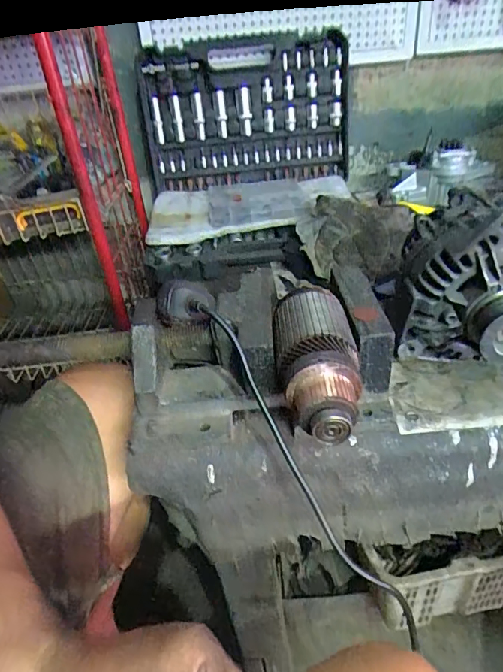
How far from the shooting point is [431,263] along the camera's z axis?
0.464m

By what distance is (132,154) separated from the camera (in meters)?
0.916

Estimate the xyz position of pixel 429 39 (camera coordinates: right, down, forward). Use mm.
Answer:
(303, -503, 799)

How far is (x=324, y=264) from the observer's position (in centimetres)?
68.3

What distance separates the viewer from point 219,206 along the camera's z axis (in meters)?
0.805

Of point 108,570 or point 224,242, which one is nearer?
point 108,570

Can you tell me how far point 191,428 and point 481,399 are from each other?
0.955 feet

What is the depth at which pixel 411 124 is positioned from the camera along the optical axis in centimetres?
87.4

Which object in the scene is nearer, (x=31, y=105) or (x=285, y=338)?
(x=285, y=338)

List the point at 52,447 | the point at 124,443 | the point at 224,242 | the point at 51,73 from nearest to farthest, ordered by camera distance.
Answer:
the point at 52,447 < the point at 124,443 < the point at 51,73 < the point at 224,242

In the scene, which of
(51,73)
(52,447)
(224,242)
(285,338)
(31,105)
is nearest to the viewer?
(285,338)

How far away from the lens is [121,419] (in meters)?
0.517

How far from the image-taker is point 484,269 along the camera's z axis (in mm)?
428

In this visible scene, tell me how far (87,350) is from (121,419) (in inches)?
3.41

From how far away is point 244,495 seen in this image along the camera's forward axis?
17.80 inches

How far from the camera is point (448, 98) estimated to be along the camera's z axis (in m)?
0.929

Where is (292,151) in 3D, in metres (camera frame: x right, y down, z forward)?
(0.076, -0.344, 0.877)

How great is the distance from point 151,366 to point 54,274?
0.699m

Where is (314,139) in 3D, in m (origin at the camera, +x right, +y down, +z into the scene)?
(0.119, -0.367, 0.880)

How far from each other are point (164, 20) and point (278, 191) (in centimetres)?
35.0

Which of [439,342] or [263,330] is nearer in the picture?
[263,330]

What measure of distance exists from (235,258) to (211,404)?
31.2 cm

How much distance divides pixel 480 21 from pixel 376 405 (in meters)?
0.743
